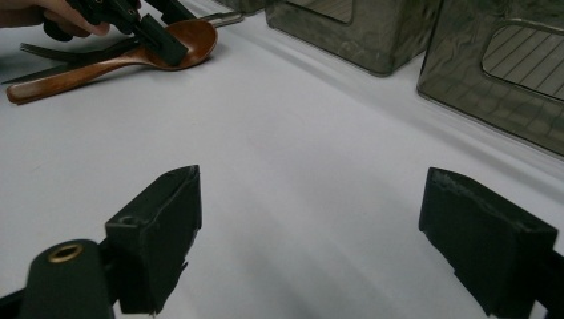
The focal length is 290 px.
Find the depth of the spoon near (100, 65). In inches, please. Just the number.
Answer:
10.1
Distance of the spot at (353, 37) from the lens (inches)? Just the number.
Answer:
8.6
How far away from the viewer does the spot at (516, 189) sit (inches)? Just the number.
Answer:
5.6
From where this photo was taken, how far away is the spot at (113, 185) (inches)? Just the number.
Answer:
7.0
